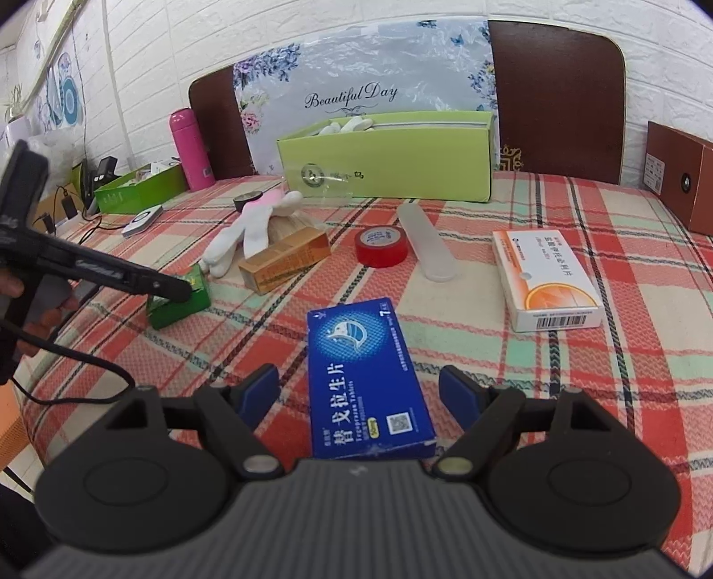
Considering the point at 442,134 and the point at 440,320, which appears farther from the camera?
the point at 442,134

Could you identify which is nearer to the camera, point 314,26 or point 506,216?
point 506,216

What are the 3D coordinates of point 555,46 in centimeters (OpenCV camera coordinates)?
(28.7, -35.1, 31.7)

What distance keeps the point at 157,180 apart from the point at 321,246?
55.3 cm

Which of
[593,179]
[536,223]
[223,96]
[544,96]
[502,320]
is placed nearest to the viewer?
[502,320]

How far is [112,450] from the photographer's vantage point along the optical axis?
0.049m

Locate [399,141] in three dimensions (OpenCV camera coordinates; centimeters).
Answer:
(5.0, -16.9, 35.3)

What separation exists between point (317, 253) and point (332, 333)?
0.122m

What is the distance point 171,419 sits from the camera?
0.261 feet

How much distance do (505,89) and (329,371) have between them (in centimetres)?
46.7

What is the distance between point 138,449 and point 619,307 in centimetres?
28.7

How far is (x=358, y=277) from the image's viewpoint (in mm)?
278

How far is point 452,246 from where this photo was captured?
0.982 feet

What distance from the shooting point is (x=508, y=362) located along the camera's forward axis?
0.182m

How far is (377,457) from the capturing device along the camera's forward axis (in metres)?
0.132

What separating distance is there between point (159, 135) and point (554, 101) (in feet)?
3.072

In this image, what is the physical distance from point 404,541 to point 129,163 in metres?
1.206

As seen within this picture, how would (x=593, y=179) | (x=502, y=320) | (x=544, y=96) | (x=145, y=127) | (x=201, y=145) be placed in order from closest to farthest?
(x=502, y=320), (x=544, y=96), (x=593, y=179), (x=201, y=145), (x=145, y=127)

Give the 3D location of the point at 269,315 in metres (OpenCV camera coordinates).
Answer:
(-0.068, 0.021, 0.251)

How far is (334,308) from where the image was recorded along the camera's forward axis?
0.218 m

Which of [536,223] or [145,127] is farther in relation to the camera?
[145,127]

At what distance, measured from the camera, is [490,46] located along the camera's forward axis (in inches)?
14.20

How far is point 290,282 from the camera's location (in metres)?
0.285
